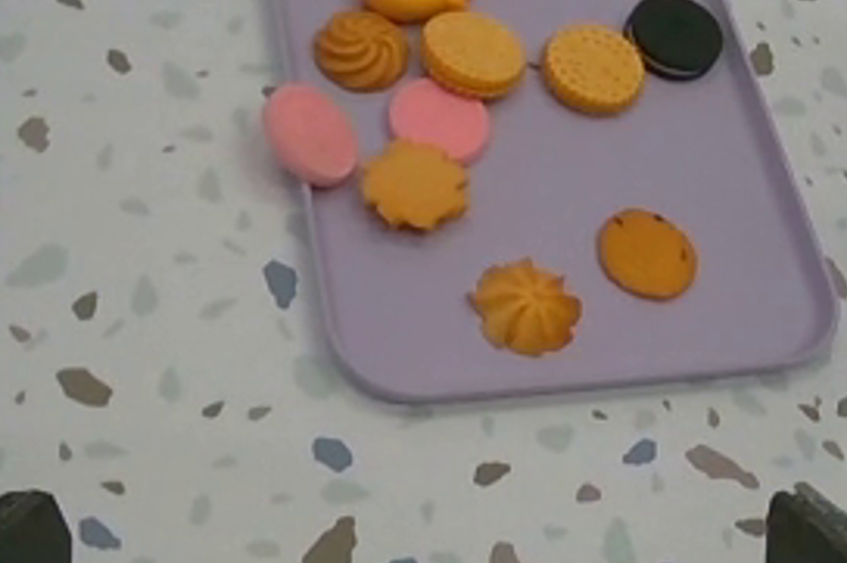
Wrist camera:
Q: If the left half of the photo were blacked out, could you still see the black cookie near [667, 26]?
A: yes
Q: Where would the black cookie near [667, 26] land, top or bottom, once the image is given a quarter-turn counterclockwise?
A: top
